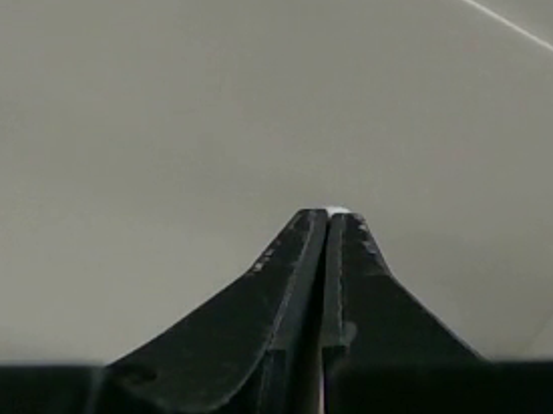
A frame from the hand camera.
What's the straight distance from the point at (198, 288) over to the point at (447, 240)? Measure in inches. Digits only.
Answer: 11
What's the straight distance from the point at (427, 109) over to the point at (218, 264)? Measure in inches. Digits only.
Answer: 11
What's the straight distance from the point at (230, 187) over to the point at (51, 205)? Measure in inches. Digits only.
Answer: 7
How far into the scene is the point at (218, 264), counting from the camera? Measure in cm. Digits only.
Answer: 83
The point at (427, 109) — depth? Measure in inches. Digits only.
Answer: 31
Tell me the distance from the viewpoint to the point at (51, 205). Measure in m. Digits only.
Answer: 0.74
